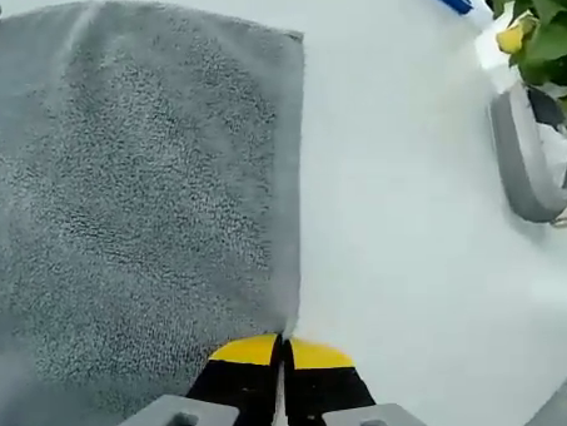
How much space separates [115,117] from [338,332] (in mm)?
149

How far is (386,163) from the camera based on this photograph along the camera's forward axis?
6.11 inches

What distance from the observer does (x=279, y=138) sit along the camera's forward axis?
12.3 centimetres

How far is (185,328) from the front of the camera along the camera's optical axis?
94mm

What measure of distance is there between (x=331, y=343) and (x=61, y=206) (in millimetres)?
142

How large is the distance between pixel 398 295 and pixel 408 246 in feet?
0.101

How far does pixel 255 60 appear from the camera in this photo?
12.1 centimetres

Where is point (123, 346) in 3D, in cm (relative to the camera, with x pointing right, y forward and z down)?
(-6.3, 8.1, 5.3)

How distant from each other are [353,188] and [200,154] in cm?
8.4

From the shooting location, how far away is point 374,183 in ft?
0.490

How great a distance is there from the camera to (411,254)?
0.494 ft

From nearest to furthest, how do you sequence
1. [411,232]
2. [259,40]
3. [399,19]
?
1. [259,40]
2. [411,232]
3. [399,19]

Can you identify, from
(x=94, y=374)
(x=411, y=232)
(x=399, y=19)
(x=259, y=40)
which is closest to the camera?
(x=94, y=374)

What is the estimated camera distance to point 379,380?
13.1cm

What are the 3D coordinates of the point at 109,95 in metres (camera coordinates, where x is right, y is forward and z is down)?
(-0.075, 0.089, -0.051)

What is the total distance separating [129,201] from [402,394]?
0.194 m

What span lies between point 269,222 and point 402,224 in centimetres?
8.7

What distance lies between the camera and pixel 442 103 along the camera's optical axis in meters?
0.192

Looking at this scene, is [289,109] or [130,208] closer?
[130,208]

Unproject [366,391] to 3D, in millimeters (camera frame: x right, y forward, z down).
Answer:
(25, 64, 54)

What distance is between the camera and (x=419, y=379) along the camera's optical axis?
14.0 cm

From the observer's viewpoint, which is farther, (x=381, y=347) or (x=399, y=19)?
(x=399, y=19)
